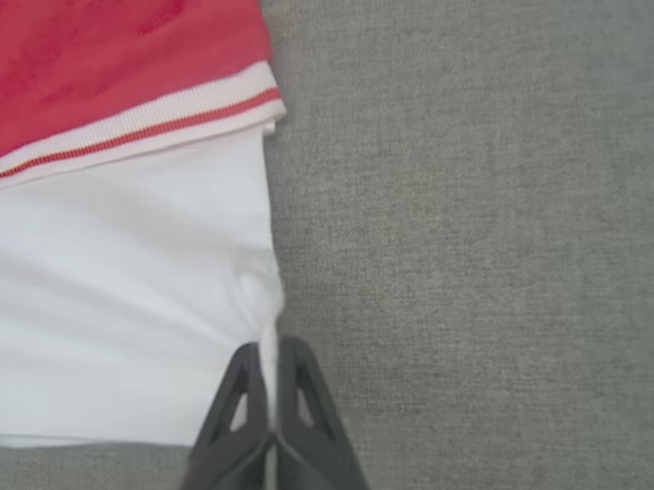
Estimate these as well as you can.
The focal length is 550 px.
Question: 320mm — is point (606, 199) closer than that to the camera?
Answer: Yes

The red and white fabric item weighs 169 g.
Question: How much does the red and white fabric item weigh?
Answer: 169 g

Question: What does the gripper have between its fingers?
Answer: The edge of some white fabric

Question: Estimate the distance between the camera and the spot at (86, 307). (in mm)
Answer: 141

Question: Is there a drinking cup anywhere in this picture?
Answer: No

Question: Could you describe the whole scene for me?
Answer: A red and white piece of fabric, with a ribbed white band that has a red stripe, lies on a gray textured surface. It takes up the left side of the view, while the right side is mostly bare gray. A dark two-fingered gripper reaches in from the bottom and meets the edge of the white part.

